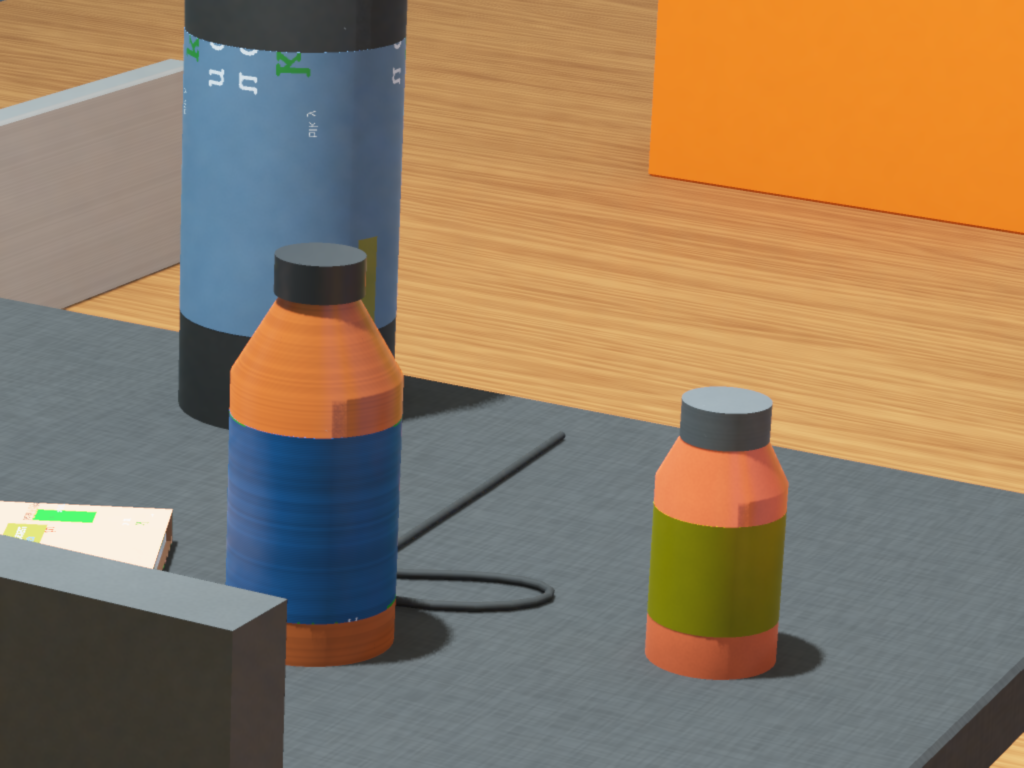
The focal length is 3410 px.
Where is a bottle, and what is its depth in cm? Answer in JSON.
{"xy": [718, 540], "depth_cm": 111.2}
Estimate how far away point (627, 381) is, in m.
3.580
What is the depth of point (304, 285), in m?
1.098
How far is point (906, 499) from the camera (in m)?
1.315
